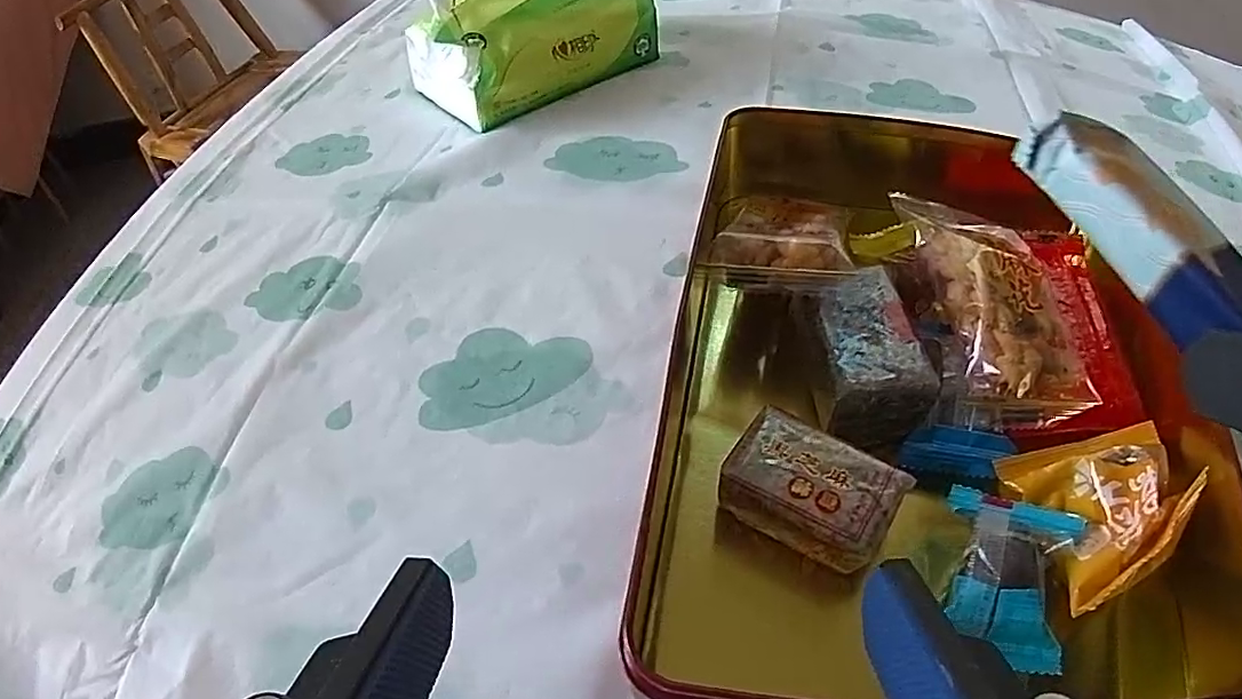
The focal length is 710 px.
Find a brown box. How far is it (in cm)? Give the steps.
Location: (815, 489)
Endpoints: (730, 452), (888, 533)
Span in pixels = √((888 - 730)² + (533 - 452)²) = 178 px
Actual span ≈ 5.1 cm
Depth = focal length · actual span / span in pixels = 710 · 5.1 / 178 = 20.3 cm
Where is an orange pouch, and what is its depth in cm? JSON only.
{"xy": [1113, 509], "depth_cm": 17.4}
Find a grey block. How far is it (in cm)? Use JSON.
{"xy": [873, 360], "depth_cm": 21.7}
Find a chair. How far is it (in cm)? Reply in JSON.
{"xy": [175, 52], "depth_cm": 114.6}
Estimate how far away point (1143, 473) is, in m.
0.173
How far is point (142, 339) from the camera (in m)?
0.287
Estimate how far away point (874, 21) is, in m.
0.465
